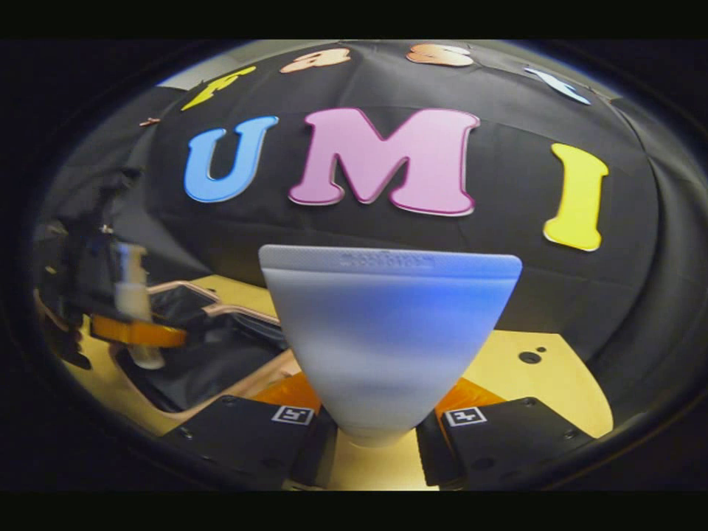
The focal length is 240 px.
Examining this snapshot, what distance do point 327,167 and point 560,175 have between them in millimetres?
499

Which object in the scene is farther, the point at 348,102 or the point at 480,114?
the point at 348,102

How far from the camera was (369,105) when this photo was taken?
1.276ft

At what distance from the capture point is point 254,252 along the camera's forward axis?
1.967 ft

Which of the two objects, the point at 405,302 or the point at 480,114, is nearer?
the point at 405,302

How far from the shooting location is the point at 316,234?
50.9 centimetres

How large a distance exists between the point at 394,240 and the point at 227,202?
454 millimetres

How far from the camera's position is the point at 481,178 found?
369 mm

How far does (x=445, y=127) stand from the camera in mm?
360

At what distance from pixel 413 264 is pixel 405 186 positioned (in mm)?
415

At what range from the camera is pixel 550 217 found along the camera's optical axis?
1.132 feet

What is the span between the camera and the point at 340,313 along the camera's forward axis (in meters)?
0.05

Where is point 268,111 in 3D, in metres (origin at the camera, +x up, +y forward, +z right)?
(0.442, 0.444, -0.229)

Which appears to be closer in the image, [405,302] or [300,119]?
[405,302]

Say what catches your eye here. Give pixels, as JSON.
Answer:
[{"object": "white tube", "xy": [386, 332]}]

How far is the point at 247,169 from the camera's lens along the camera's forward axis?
0.49 meters

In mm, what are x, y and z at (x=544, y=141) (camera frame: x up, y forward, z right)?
(308, 302, 392)

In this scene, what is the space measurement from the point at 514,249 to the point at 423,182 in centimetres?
23.9
